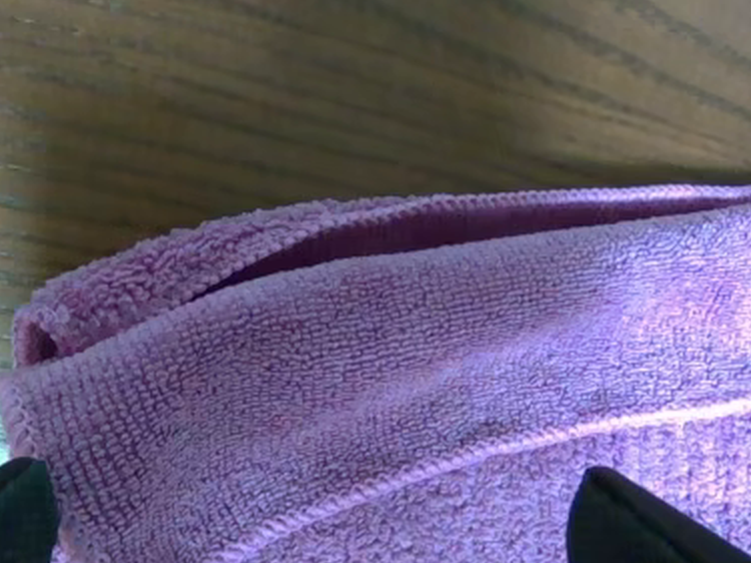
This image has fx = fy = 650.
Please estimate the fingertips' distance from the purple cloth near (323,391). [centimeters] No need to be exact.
~3 centimeters.
